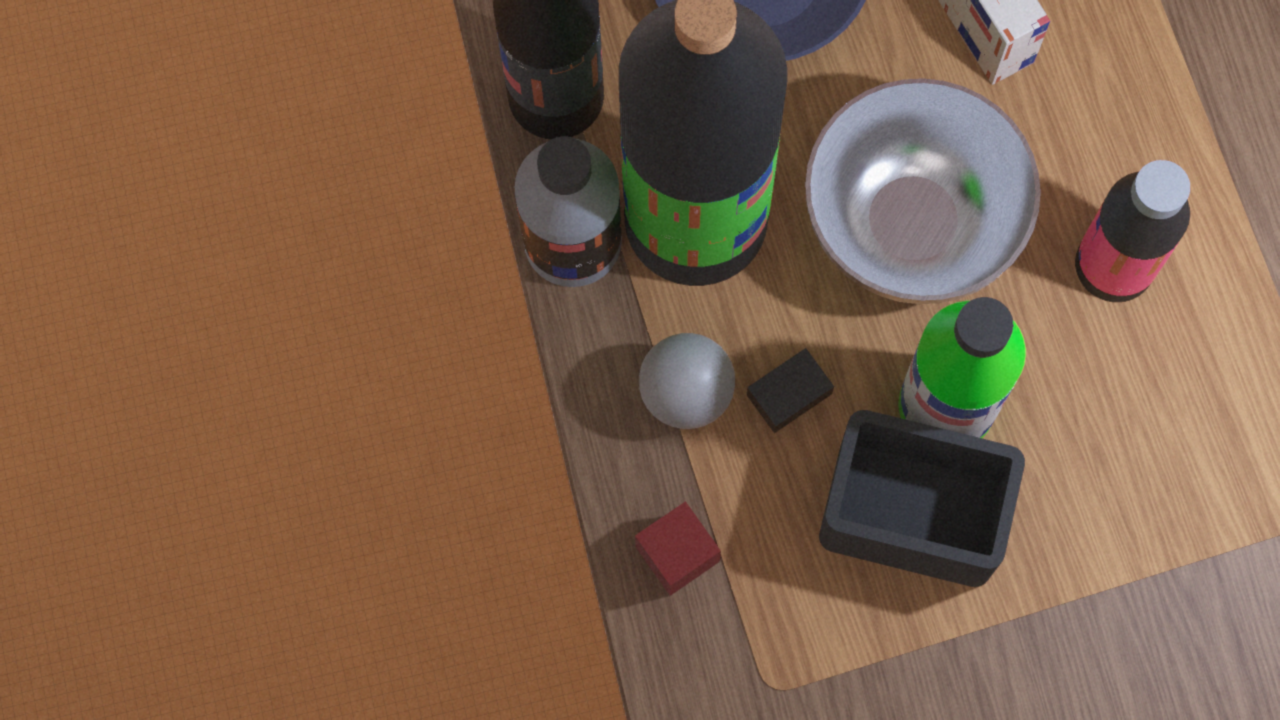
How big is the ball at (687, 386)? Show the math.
Actual size ≈ 5.5 cm
Endpoints: (687, 333), (687, 428)
Size in pixels = 428 - 333 = 95 px
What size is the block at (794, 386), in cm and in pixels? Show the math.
Actual size ≈ 4.5 cm
Endpoints: (759, 411), (821, 369)
Size in pixels = √((821 - 759)² + (411 - 369)²) = 75 px
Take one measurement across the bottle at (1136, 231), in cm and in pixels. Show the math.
Actual size ≈ 4.8 cm
Endpoints: (1099, 208), (1171, 252)
Size in pixels = √((1171 - 1099)² + (252 - 208)²) = 84 px
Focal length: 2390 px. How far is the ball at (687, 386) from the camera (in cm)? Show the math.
Depth = focal length · actual size / size in pixels = 2390 · 5.5 / 95 = 138.4 cm
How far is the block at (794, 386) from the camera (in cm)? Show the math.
Depth = focal length · actual size / size in pixels = 2390 · 4.5 / 75 = 143.4 cm
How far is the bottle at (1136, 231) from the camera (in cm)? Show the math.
Depth = focal length · actual size / size in pixels = 2390 · 4.8 / 84 = 136.6 cm
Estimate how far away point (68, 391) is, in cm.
233.9
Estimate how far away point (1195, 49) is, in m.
1.49
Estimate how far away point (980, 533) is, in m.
1.41
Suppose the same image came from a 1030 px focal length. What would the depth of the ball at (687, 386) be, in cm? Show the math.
Depth = focal length · actual size / size in pixels = 1030 · 5.5 / 95 = 59.6 cm
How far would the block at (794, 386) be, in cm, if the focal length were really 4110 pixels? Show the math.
Depth = focal length · actual size / size in pixels = 4110 · 4.5 / 75 = 246.6 cm
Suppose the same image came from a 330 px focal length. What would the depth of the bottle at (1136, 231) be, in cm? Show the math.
Depth = focal length · actual size / size in pixels = 330 · 4.8 / 84 = 18.9 cm
